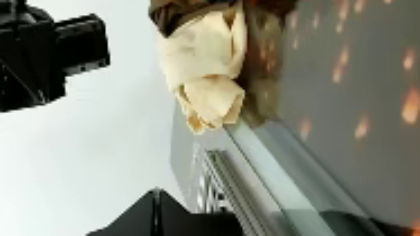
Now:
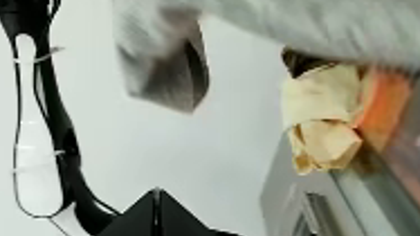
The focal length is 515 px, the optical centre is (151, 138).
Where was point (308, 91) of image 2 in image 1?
[183, 48]
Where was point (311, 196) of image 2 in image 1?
[212, 154]
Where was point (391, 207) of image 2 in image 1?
[285, 155]
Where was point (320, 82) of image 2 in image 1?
[192, 37]
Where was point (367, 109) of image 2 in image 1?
[242, 57]
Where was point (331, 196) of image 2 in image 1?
[231, 150]
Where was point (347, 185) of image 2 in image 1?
[241, 138]
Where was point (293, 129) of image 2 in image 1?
[178, 90]
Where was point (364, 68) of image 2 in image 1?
[232, 16]
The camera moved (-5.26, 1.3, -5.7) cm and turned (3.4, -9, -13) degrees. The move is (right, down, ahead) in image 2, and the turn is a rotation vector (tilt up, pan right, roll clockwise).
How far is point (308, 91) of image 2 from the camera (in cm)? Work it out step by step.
Match in image 1: (183, 48)
Lens distortion: small
With the camera's turn undone = (183, 48) rotated by (-3.4, 9, 13) degrees = (281, 96)
Shift in x = 281 - 308 = -27 px
Pixels from centre = 281 - 151 = 130 px
Depth = (focal length * move right - pixels from centre * move ahead) / shift = (515 * (-5.26) - 130 * (-5.7)) / (-27) = (-2708.9 - (-741)) / (-27) = -1967.9 / (-27) = 72.9 cm
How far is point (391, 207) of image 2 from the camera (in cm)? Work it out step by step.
Match in image 1: (285, 155)
Lens distortion: small
With the camera's turn undone = (285, 155) rotated by (-3.4, 9, 13) degrees = (365, 228)
Shift in x = 365 - 391 = -26 px
Pixels from centre = 365 - 151 = 214 px
Depth = (focal length * move right - pixels from centre * move ahead) / shift = (515 * (-5.26) - 214 * (-5.7)) / (-26) = (-2708.9 - (-1219.8)) / (-26) = -1489.1 / (-26) = 57.3 cm
